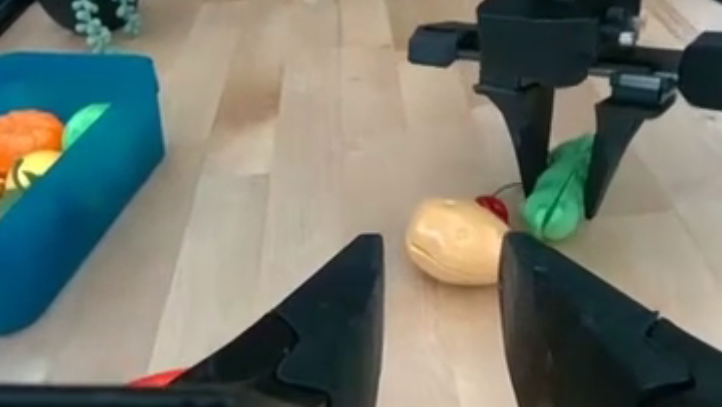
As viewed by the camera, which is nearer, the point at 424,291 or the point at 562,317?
the point at 562,317

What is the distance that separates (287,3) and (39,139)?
0.31 m

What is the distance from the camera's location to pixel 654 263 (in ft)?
1.08

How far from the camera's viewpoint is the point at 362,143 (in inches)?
17.31

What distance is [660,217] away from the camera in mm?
357

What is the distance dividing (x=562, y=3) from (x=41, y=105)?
14.24 inches

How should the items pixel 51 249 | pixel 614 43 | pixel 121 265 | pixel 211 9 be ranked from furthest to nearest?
pixel 211 9
pixel 121 265
pixel 51 249
pixel 614 43

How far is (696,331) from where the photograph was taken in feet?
0.97

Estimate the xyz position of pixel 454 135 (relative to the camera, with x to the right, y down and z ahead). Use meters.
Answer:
(0.063, -0.047, 0.437)

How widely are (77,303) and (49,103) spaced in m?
0.18

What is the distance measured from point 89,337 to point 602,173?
0.27 m

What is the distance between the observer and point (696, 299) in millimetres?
311

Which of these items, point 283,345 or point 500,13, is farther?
point 500,13

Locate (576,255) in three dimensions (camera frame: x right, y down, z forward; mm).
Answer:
(113, 27, 341)

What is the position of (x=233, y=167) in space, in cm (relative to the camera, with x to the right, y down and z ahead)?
(-8.4, -2.4, 43.1)

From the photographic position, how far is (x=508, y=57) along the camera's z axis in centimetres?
28.3

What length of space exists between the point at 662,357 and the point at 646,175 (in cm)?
35.3

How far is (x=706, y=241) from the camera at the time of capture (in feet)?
1.11

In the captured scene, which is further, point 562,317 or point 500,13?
point 500,13

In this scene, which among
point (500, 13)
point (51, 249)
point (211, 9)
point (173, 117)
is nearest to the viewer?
point (500, 13)

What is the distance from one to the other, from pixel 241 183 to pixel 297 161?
39 mm

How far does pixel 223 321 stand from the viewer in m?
0.33

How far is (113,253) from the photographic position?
375mm
